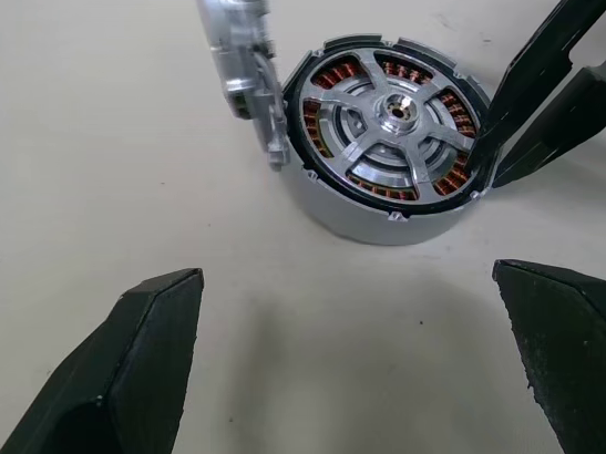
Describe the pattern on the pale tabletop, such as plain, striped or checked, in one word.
Plain
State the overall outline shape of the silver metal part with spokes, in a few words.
Round, like a disc
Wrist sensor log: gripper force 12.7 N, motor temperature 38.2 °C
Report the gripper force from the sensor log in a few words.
12.7 N
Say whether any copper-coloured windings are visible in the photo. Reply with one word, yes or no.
Yes
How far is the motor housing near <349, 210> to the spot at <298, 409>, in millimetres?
64
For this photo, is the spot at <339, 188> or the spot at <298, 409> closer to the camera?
spot at <298, 409>
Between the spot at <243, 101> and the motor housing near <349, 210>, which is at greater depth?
motor housing near <349, 210>
